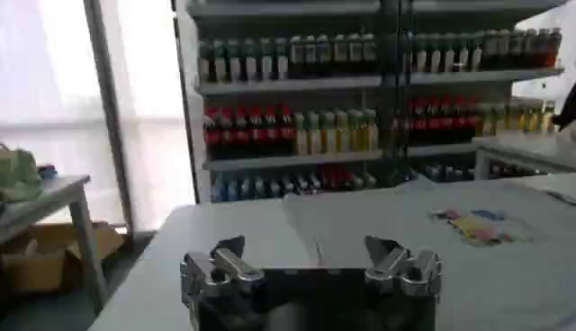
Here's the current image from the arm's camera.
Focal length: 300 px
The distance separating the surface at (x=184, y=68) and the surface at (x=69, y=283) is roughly 4.6 feet.
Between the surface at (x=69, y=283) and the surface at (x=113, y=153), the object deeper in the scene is the surface at (x=113, y=153).
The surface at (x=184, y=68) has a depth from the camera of 4.0 feet.
